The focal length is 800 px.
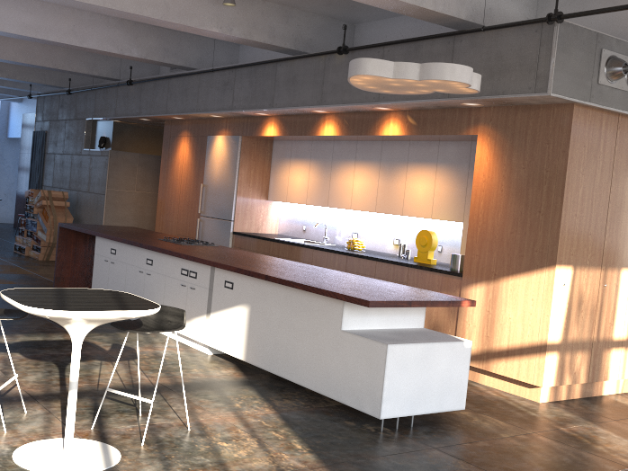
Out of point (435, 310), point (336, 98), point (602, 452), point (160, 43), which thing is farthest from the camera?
point (160, 43)

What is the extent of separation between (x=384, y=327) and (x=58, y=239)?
20.3 feet

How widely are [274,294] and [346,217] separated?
156 inches

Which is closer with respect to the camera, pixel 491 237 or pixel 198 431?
pixel 198 431

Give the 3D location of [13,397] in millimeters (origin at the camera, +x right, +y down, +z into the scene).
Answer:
(-2198, 1186, 5772)

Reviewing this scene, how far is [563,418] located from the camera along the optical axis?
22.4 feet

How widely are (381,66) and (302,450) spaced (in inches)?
116

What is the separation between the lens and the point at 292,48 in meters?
9.90

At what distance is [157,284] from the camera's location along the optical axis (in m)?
8.77

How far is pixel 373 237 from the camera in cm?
1032

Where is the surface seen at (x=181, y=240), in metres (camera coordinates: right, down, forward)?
(-1.58, 0.06, 9.43)

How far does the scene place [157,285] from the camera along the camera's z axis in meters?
8.79

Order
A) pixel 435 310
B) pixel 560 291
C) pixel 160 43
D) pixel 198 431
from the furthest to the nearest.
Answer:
pixel 160 43
pixel 435 310
pixel 560 291
pixel 198 431

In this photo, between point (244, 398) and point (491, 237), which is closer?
point (244, 398)

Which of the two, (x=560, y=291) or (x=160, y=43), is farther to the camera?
(x=160, y=43)

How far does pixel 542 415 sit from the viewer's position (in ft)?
22.5

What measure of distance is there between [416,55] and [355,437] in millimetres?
4065

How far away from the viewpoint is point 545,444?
6.00 m

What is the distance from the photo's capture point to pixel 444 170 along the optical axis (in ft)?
29.7

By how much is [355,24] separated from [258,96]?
5.23ft

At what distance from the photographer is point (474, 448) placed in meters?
5.72

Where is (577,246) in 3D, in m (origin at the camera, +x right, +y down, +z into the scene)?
(2.39, 0.10, 7.32)

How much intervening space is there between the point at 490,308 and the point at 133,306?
4182 mm
